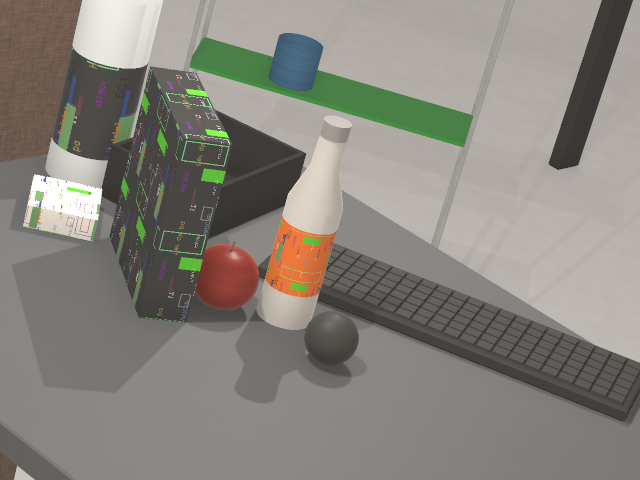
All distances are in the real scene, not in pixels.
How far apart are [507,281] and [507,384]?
8.324 ft

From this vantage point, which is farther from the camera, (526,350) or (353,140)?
(353,140)

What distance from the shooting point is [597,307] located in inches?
191.14

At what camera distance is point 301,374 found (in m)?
2.23

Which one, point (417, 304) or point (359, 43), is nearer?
point (417, 304)

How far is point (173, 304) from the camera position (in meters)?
2.25

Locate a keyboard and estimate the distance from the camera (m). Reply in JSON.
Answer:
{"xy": [479, 332], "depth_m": 2.388}

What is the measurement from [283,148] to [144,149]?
33.0 centimetres

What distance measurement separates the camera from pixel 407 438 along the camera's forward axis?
7.110ft

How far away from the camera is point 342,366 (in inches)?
89.39

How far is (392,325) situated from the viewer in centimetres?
237.4

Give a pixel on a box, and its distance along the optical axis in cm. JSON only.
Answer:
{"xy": [169, 194], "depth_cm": 219.4}

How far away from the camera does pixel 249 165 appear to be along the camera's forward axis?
263.4cm

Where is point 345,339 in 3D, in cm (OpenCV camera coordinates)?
(2.6, 10.2, 223.4)

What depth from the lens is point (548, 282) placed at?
16.109 ft

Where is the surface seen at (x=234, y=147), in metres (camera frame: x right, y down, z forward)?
(-0.103, -0.112, 2.638)

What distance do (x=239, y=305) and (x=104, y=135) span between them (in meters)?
0.30

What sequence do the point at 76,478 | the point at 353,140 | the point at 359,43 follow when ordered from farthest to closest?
the point at 359,43
the point at 353,140
the point at 76,478

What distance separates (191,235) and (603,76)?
11.194 ft
